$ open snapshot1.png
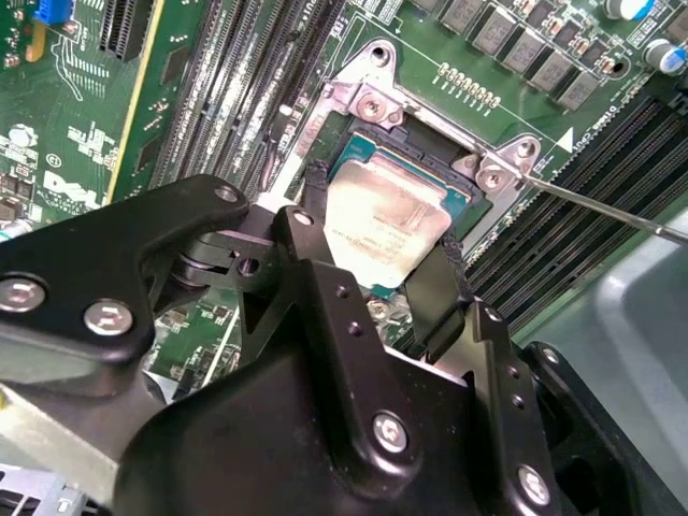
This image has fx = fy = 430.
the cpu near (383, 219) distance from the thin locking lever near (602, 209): 0.076 meters
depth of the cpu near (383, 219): 0.144 meters
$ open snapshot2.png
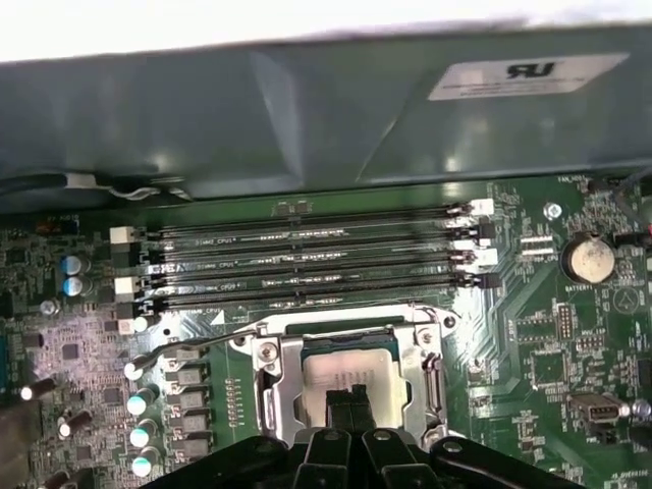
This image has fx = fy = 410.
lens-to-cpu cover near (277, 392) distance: 0.168 meters
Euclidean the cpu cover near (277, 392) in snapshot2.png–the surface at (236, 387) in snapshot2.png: 0.023 meters
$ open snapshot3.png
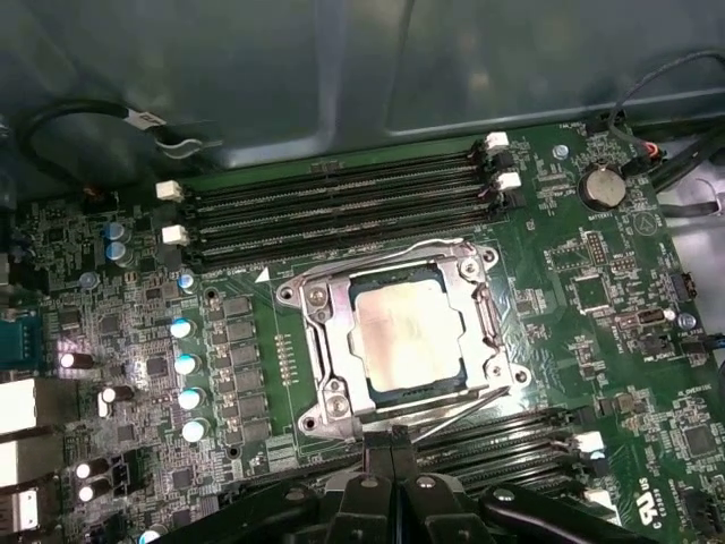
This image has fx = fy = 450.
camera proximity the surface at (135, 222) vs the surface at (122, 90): The surface at (122, 90)
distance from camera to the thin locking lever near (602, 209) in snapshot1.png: 0.146 meters
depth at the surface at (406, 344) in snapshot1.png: 0.196 meters
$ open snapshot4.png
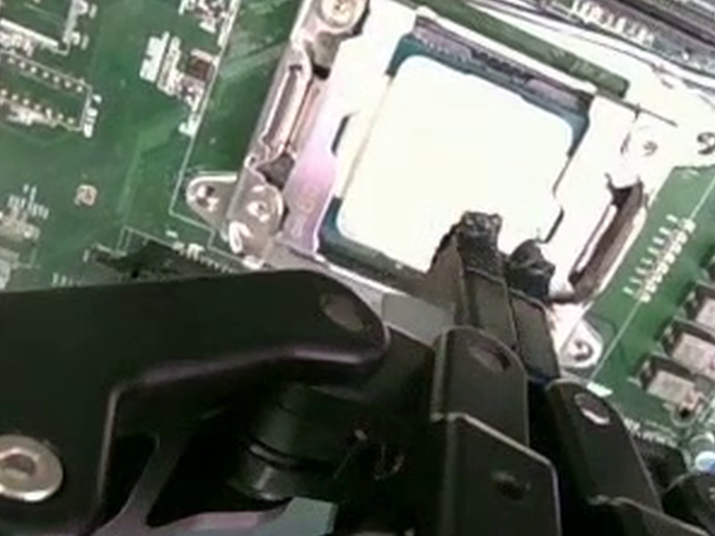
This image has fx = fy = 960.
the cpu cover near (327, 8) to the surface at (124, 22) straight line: 0.044 meters
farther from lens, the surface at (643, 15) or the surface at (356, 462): The surface at (643, 15)
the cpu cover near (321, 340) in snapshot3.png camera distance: 0.190 meters
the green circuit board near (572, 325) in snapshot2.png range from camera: 0.185 meters
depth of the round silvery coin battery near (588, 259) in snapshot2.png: 0.179 meters
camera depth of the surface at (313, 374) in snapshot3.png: 0.191 meters
